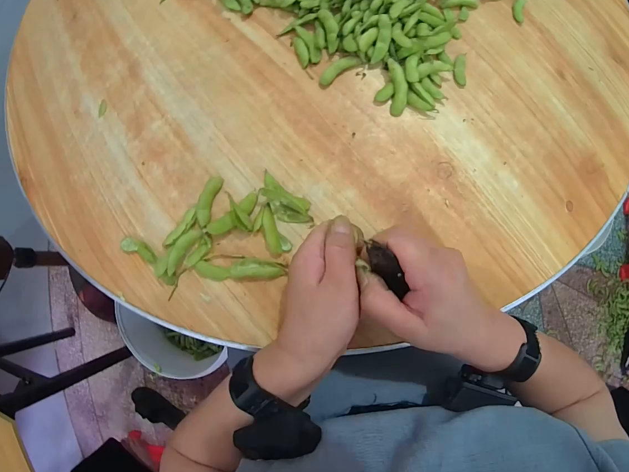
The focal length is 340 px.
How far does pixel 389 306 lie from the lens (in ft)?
0.723

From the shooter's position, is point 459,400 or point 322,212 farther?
point 322,212

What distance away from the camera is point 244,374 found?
0.822ft

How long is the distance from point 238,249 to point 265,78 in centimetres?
17.6

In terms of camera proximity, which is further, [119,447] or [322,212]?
[119,447]

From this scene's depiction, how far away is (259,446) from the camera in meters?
0.220

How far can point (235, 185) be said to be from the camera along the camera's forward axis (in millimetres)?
319

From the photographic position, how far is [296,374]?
233mm

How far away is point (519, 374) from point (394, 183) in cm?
21.3

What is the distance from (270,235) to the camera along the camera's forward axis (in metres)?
0.306

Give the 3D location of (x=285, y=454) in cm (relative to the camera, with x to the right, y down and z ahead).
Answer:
(-2.6, 15.4, 20.6)

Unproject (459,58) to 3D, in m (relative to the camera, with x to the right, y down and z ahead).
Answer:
(0.157, -0.197, 0.319)

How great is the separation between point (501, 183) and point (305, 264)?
22.4 centimetres

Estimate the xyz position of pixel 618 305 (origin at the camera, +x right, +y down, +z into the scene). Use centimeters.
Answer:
(128.6, 33.9, 102.0)

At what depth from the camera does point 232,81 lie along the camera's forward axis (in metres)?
0.327

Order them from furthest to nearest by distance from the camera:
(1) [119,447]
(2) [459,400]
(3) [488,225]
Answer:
(1) [119,447] > (3) [488,225] > (2) [459,400]

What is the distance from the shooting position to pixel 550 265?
309 millimetres

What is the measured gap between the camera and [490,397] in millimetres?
253

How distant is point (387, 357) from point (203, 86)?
1.144 feet

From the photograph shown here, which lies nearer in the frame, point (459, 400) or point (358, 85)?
point (459, 400)

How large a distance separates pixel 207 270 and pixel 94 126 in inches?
8.80

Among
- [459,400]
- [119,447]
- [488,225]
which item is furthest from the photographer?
[119,447]

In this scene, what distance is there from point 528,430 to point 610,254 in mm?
1376
